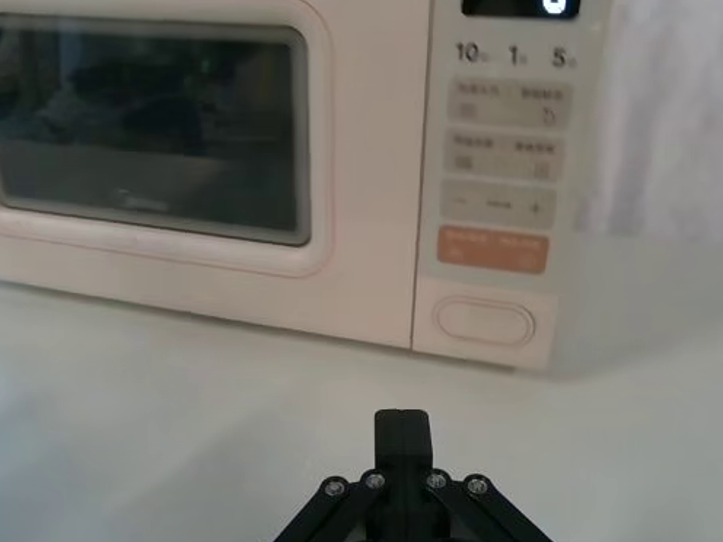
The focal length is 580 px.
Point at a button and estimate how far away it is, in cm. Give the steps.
Position in the image: (475, 321)
Opposite edges: (434, 315), (534, 327)
Size in pixels = √((534 - 434)² + (327 - 315)²) = 101 px
True size ≈ 5.6 cm
Distance = focal length × true size / size in pixels = 580 × 5.6 / 101 = 32.2 cm
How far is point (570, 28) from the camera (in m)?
0.255
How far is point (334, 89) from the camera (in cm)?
29.3
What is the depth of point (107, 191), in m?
0.359
